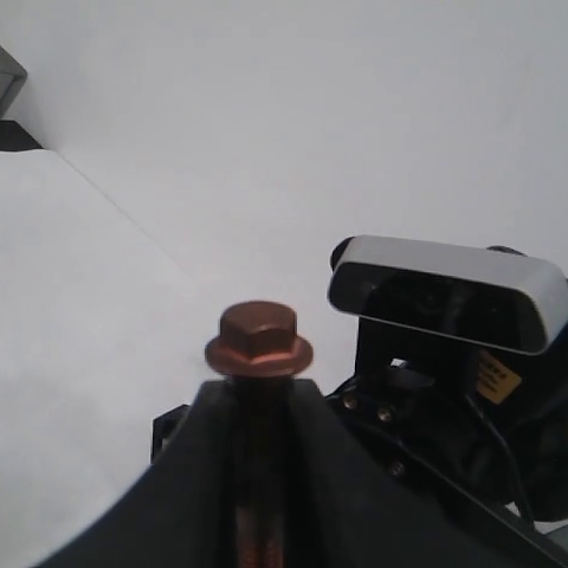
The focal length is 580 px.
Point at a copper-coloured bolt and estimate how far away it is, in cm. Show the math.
Position in the image: (258, 343)
Edge pixels: (259, 301), (259, 378)
Size in pixels = 378 - 301 = 77 px
True size ≈ 1.4 cm
Distance from the camera = focal length * true size / size in pixels = 580 * 1.4 / 77 = 10.5 cm
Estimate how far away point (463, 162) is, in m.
0.62
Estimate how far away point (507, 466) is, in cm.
20.0
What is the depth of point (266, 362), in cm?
10.2
